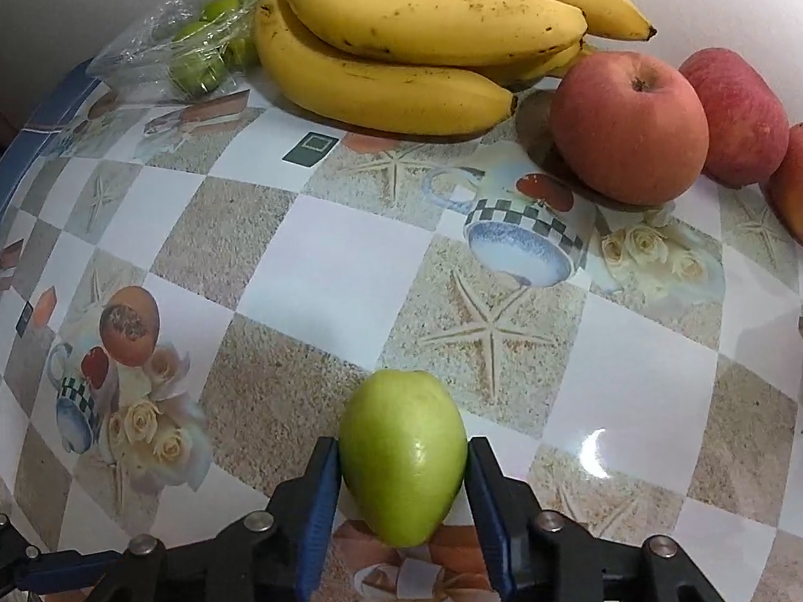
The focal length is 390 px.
The patterned checkered oilcloth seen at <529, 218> doesn't move, so does the green fruit seen at <402, 429> have to travel farther from the camera or closer to the camera to get to it?
Answer: farther
In the displayed image, does the green fruit seen at <402, 429> lie down or up relative to the patterned checkered oilcloth?
Answer: down
In this wrist photo, which way must the patterned checkered oilcloth be shifted sideways to sit at the horizontal centre?
Answer: left
To bring the patterned checkered oilcloth to the green fruit seen at <402, 429>, is the motion to the right or to the left in the image?
Answer: left
Considering the gripper fingers open to 0.064 metres, is the green fruit seen at <402, 429> narrow enough to fit between them? (Y/N)
Answer: Y
